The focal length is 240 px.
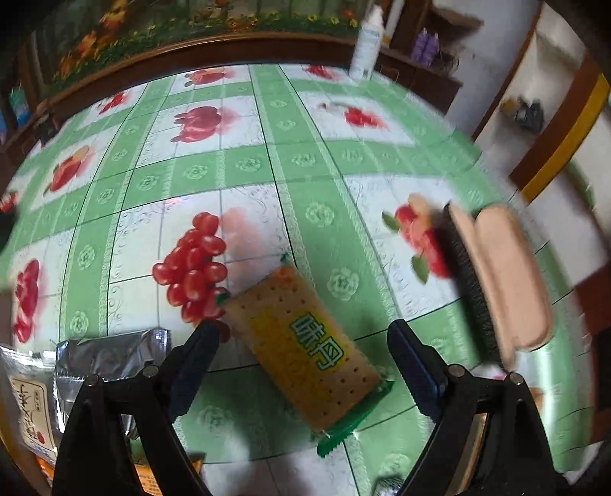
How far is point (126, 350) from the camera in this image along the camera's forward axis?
3.97 inches

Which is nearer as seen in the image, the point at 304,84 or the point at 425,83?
the point at 304,84

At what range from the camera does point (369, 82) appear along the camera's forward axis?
0.36 meters

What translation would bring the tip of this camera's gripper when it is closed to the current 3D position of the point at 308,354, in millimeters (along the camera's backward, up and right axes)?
(19, -15, 3)

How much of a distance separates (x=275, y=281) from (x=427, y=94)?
1478mm

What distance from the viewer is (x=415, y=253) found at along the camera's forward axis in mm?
175

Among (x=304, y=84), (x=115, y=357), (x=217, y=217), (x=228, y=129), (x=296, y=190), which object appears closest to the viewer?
(x=115, y=357)

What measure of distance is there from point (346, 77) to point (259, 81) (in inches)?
7.31

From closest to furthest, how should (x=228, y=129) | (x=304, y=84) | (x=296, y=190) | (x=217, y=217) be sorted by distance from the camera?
(x=217, y=217)
(x=296, y=190)
(x=228, y=129)
(x=304, y=84)

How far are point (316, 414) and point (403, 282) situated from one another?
0.360 ft

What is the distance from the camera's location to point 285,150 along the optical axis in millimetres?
212

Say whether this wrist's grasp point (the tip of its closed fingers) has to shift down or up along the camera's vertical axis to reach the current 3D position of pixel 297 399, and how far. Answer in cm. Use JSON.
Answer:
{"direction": "down", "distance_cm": 3.7}

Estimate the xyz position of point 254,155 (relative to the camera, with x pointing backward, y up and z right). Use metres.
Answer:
(-0.204, 0.095, -0.046)

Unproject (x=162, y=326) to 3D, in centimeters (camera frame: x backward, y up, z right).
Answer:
(-12.3, -4.4, -8.9)

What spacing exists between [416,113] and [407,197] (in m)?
0.22

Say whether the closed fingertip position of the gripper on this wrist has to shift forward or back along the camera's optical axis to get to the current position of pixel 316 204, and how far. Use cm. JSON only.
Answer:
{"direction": "forward", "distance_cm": 5.4}

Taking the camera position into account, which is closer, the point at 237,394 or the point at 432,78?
the point at 237,394

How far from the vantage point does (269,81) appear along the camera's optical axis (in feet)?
0.99

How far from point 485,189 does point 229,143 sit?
0.30 m

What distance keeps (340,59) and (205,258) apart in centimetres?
114.9

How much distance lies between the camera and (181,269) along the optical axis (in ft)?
0.47

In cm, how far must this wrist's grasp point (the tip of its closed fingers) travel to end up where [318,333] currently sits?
1.6

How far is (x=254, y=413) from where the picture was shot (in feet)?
0.36

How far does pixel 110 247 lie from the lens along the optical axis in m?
0.14

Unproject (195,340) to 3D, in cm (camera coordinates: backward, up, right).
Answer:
(-8.8, -3.6, -4.6)

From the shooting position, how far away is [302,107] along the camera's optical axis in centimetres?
26.3

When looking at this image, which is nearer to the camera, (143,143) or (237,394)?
(237,394)
